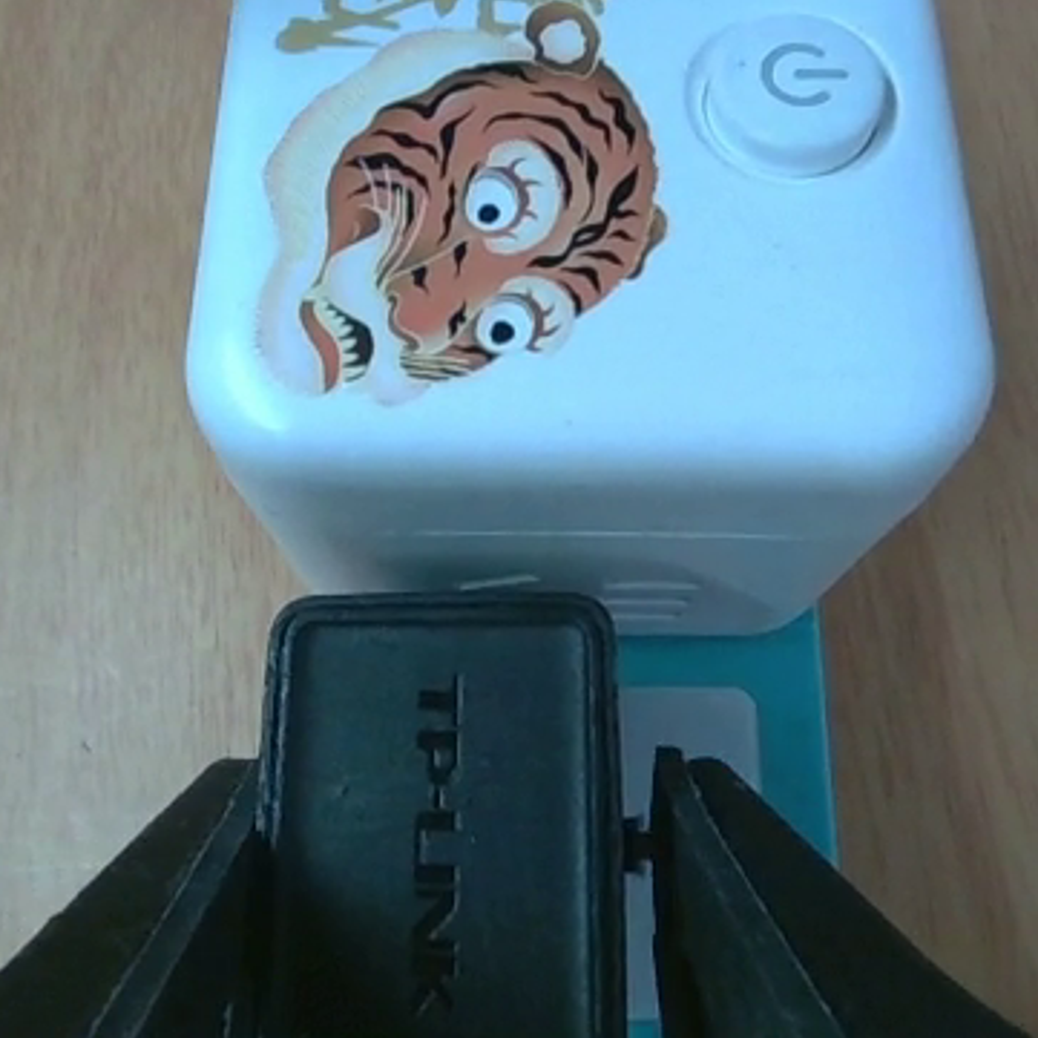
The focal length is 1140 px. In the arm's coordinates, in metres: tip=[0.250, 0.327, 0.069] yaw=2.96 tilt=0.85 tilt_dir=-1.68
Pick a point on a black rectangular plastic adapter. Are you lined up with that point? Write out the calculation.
Black rectangular plastic adapter: at (441, 800)
Going straight down, the gripper lands at: (467, 820)
Offset right in the image ≈ -0.001 m
Offset up in the image ≈ 0.001 m
Image right, in the arm's axes = (cos(yaw), sin(yaw)) = (cos(2.96), sin(2.96)) = (-0.984, 0.181)
Image up, in the arm's axes = (-sin(yaw), cos(yaw)) = (-0.181, -0.984)
Move = offset right × image right + offset up × image up = -0.001 × (-0.984, 0.181) + 0.001 × (-0.181, -0.984) = (0.001, -0.001) m
Goal = tip + move = (0.250, 0.327) + (0.001, -0.001) = (0.251, 0.326) m
Length of the move = √(0.001² + (-0.001)²) = 0.001 m
Lined up (within 0.02 m)? 0.001 < 0.02, so yes
